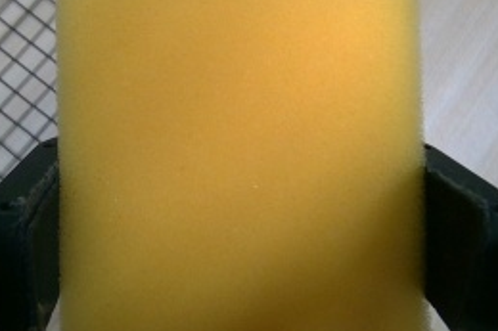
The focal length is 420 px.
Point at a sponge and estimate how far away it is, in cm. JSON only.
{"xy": [238, 152], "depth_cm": 7.6}
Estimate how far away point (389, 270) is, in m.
0.077
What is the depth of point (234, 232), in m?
0.076
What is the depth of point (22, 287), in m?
0.067
